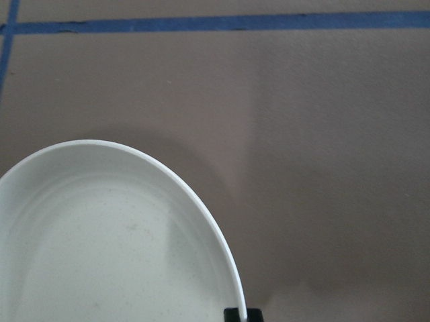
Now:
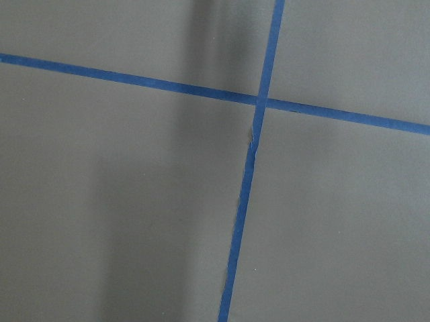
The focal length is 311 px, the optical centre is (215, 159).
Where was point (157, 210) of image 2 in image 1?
out of view
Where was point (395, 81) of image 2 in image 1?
out of view
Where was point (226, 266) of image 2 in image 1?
out of view
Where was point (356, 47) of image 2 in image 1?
out of view
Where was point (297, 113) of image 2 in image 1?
out of view
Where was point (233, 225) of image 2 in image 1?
out of view
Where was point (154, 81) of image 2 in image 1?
out of view
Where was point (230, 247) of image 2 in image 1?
out of view
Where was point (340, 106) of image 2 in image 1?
out of view
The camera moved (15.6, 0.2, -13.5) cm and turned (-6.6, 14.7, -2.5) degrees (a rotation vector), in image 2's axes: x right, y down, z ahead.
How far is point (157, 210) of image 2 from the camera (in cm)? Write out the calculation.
In image 1: out of view, so can't triangulate
Depth by eye ≈ 33.3 cm
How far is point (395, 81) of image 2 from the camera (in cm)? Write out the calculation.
In image 1: out of view, so can't triangulate
Depth by eye ≈ 32.7 cm
